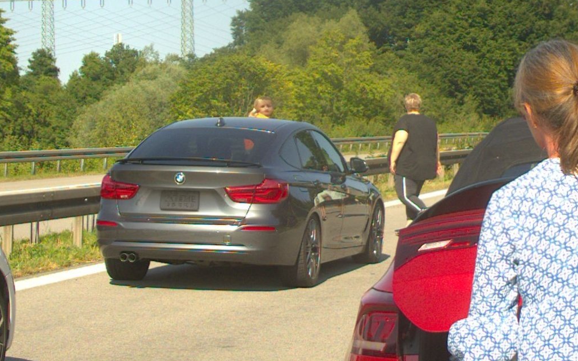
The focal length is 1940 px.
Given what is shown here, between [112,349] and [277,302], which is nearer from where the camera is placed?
[112,349]

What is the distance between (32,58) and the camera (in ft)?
242

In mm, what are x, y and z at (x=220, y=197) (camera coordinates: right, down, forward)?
(-570, 143, 16268)

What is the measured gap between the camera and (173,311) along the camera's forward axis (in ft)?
48.4

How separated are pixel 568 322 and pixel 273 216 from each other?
12.0m

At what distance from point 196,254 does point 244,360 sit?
426cm

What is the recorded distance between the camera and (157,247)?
1632cm

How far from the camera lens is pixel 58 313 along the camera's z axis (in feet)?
47.5

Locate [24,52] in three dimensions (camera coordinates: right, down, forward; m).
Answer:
(-10.05, -4.80, 73.57)

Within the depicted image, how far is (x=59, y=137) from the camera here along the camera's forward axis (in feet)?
210

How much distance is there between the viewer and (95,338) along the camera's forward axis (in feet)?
42.8

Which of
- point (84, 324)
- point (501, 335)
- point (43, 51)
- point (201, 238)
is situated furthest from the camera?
point (43, 51)

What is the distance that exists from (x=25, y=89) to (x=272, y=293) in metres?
59.5

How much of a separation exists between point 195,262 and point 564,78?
13123 mm

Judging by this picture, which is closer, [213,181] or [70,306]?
[70,306]

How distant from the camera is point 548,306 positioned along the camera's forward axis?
3991mm

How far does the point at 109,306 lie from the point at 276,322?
1.61 m

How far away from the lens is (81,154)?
57.2m

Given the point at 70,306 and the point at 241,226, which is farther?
the point at 241,226

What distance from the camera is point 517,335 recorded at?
4.00 meters

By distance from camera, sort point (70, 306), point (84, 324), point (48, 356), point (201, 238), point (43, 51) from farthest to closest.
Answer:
point (43, 51) > point (201, 238) > point (70, 306) > point (84, 324) > point (48, 356)

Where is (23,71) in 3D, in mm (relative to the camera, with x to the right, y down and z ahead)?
(-10310, -4196, 75328)

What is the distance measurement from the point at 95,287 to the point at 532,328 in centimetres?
1271
